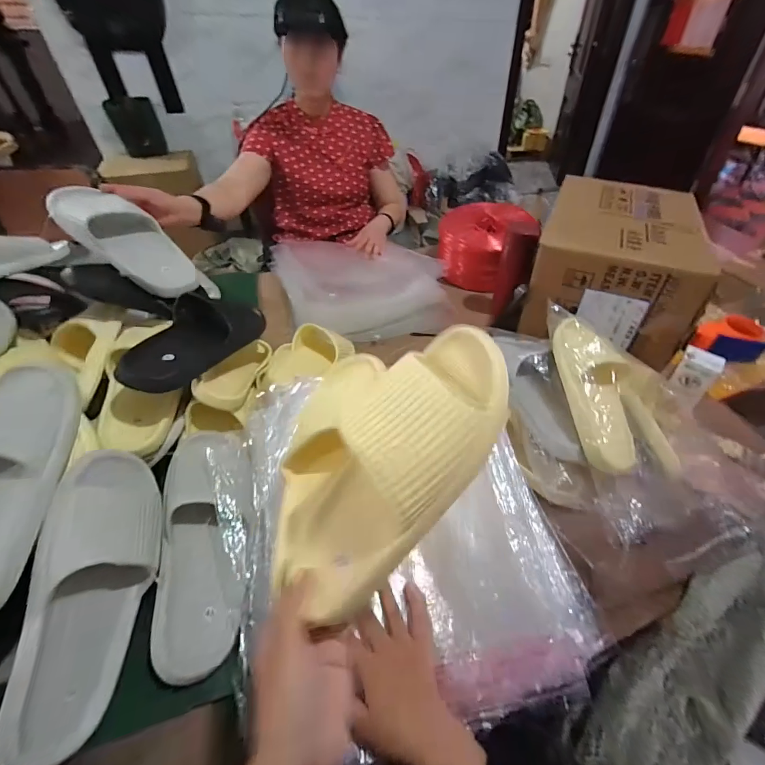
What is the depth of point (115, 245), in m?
0.620
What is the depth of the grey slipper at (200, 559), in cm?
46.5
